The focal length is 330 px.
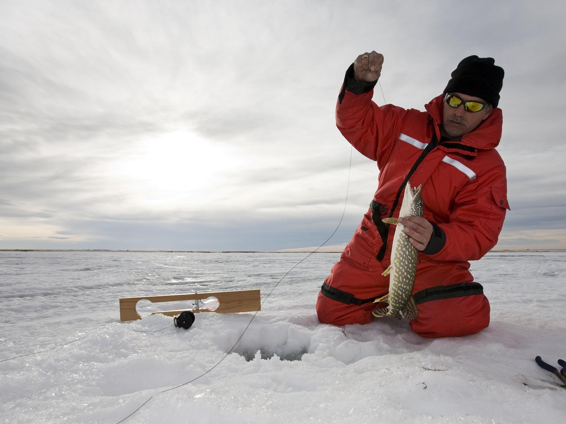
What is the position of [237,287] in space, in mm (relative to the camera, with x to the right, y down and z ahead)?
(-765, 1295, 5783)

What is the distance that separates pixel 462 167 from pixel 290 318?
209cm

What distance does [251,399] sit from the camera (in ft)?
5.10

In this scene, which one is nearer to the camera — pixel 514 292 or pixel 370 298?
pixel 370 298

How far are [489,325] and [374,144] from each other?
198cm

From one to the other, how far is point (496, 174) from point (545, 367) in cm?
161

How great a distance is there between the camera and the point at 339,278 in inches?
126

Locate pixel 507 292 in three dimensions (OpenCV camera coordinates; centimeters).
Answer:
(332, 118, 482)

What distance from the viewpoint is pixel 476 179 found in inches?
113

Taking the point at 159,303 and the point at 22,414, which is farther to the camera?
the point at 159,303

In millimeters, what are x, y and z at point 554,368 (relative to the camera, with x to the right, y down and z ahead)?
(1572, 902, 1877)

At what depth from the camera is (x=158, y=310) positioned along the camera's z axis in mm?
3744

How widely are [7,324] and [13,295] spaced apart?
1842 millimetres

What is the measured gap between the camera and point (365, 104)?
9.99ft

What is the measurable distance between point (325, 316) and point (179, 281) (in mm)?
4331

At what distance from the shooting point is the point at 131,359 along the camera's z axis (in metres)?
2.10

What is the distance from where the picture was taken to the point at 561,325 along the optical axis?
2.90m

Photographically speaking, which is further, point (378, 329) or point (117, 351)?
point (378, 329)

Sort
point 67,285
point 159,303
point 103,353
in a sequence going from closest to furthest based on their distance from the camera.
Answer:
point 103,353
point 159,303
point 67,285

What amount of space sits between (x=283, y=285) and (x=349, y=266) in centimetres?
305

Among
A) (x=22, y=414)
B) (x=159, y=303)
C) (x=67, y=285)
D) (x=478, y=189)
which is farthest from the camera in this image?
(x=67, y=285)

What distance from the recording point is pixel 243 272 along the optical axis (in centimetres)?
843

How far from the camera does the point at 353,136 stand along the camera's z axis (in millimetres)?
3265
